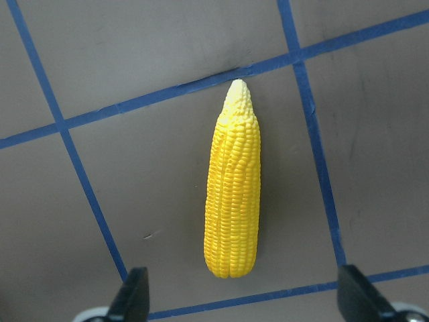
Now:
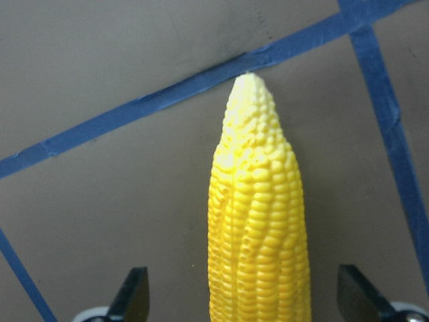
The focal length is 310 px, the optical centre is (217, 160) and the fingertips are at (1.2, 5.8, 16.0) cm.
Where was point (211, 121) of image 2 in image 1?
[216, 102]
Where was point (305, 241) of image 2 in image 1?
[259, 168]
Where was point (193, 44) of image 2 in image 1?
[211, 59]
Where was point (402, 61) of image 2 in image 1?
[317, 81]
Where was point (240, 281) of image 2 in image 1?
[225, 182]
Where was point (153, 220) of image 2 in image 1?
[176, 157]
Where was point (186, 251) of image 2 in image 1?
[193, 177]
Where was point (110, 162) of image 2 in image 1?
[155, 120]
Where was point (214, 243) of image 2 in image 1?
[213, 164]
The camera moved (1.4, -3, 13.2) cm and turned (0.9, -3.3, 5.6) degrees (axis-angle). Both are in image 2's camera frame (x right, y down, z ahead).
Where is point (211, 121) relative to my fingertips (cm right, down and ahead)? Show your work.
In image 1: (216, 102)
Lens distortion: small
Without the rotation = (216, 102) rotated by (-0.9, 3.3, -5.6) degrees = (228, 106)
Parallax in x = 228 - 211 = 17 px
Pixels from centre = 228 - 217 = 11 px
Depth = (focal length * move right - pixels from centre * move ahead) / parallax = (310 * 1.4 - 11 * 13.2) / 17 = (434 - 145.2) / 17 = 288.8 / 17 = 17.0 cm
Right of the camera = (x - centre x) * depth / focal length = (211 - 217) * 17.0 / 310 = -0.3 cm
Down from the camera = (y - centre y) * depth / focal length = (121 - 160) * 17.0 / 310 = -2.1 cm
From the fingertips = (right, down, depth) - fingertips = (-0.3, -2.1, 17.0) - (1.2, 5.8, 16.0) = (-1.5, -7.9, 1.0) cm
Would closing now pinch that exact spot? no
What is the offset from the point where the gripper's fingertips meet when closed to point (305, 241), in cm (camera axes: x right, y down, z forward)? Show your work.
In image 1: (259, 168)
Lens distortion: small
Without the rotation = (259, 168) rotated by (-0.9, 3.3, -5.6) degrees = (278, 168)
Parallax in y = 168 - 241 = -73 px
Pixels from centre = 168 - 160 = 8 px
Depth = (focal length * move down - pixels from centre * move ahead) / parallax = (310 * (-3) - 8 * 13.2) / (-73) = (-930 - 105.6) / (-73) = -1035.6 / (-73) = 14.2 cm
Right of the camera = (x - centre x) * depth / focal length = (305 - 217) * 14.2 / 310 = 4.0 cm
Down from the camera = (y - centre y) * depth / focal length = (241 - 160) * 14.2 / 310 = 3.7 cm
From the fingertips = (right, down, depth) - fingertips = (4.0, 3.7, 14.2) - (1.2, 5.8, 16.0) = (2.8, -2.1, -1.8) cm
Would closing now pinch that exact spot? no
